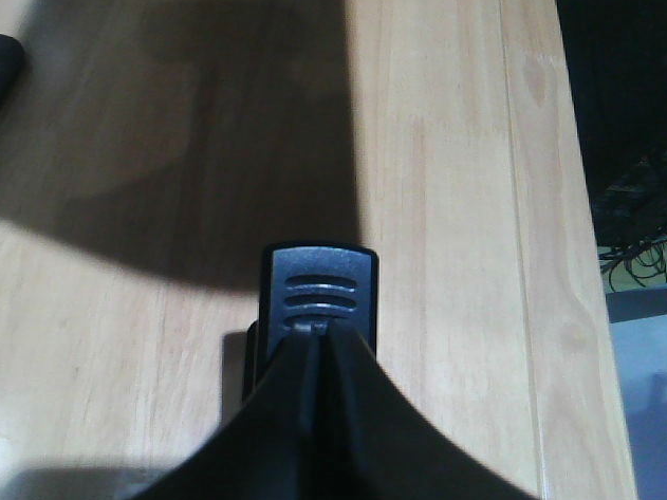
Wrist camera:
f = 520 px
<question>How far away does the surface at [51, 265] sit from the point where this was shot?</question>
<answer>20.4 centimeters</answer>
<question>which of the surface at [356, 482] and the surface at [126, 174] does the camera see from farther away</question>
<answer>The surface at [126, 174]</answer>
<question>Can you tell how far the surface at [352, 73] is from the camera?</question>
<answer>26.9 centimeters</answer>
